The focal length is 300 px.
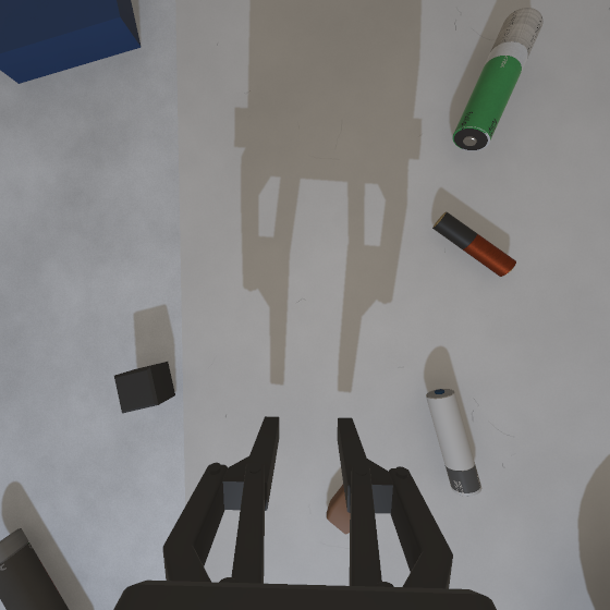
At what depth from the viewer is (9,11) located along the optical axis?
0.164 metres

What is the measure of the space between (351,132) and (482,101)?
0.065 metres

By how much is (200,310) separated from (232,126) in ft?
0.357

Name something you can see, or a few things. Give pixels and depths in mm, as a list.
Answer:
- block (62, 35): 162 mm
- battery (474, 244): 152 mm
- cube (144, 387): 152 mm

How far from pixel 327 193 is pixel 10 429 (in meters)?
0.235

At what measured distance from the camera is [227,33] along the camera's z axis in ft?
0.571

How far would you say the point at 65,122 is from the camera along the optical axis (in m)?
0.180

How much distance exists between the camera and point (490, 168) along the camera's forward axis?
162 millimetres

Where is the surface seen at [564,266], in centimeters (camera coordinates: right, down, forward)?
(13.9, -2.1, 15.9)

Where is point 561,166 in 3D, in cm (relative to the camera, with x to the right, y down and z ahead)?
(13.9, -7.5, 16.0)

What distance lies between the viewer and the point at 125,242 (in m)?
0.176

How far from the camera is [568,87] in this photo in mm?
161

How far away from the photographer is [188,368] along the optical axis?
171 mm

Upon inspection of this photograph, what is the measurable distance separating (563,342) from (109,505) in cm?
27.0

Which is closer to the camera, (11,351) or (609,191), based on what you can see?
(609,191)

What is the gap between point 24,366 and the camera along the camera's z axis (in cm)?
17.8
